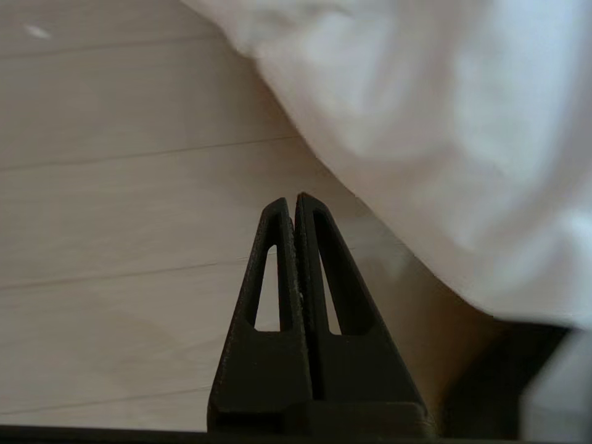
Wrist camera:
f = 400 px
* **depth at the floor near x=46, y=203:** 62.7cm
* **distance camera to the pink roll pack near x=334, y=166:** no pink roll pack visible
